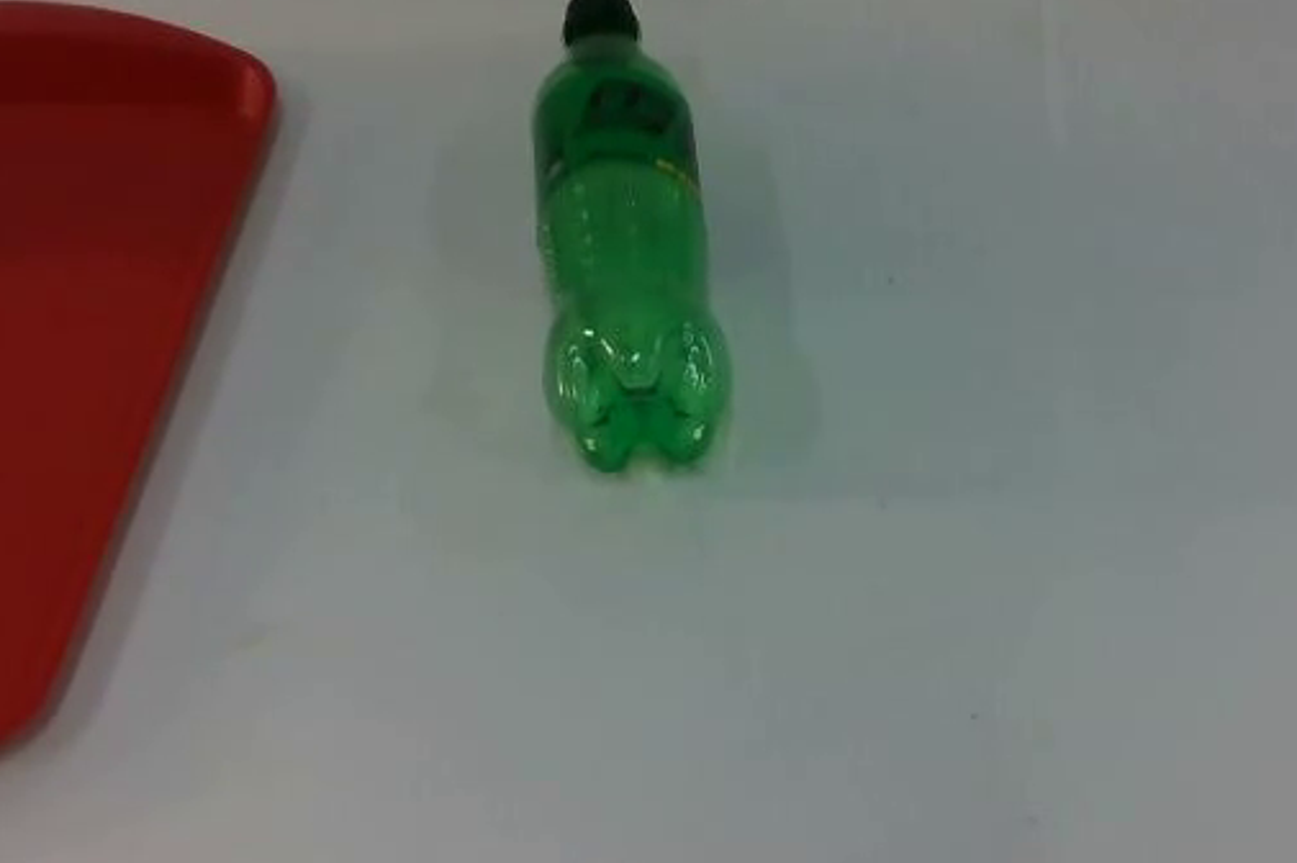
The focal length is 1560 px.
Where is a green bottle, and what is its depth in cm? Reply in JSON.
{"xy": [635, 345], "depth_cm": 49.9}
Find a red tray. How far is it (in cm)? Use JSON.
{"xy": [83, 142], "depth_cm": 65.2}
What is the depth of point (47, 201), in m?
0.627
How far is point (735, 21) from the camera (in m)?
0.701
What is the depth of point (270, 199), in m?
0.628
